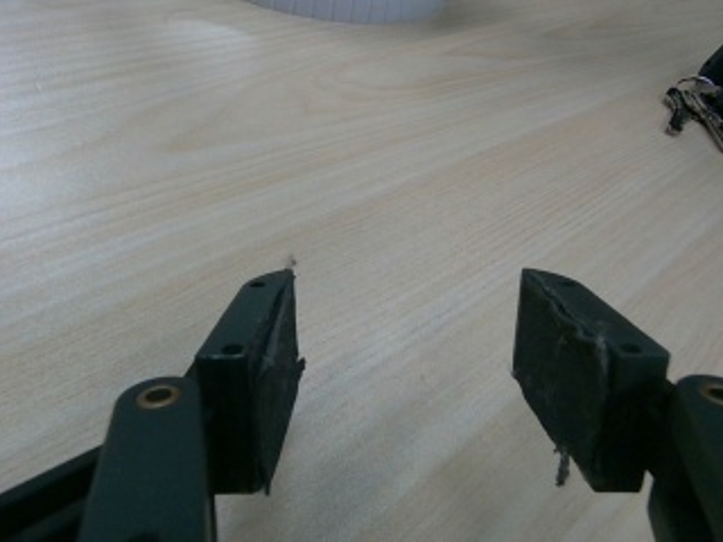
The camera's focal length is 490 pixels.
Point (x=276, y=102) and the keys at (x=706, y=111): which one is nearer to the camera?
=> point (x=276, y=102)
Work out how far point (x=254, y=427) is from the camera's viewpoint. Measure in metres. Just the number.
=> 0.071
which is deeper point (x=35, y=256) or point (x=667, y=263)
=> point (x=667, y=263)
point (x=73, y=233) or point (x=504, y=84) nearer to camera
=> point (x=73, y=233)
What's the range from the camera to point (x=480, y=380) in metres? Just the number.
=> 0.131
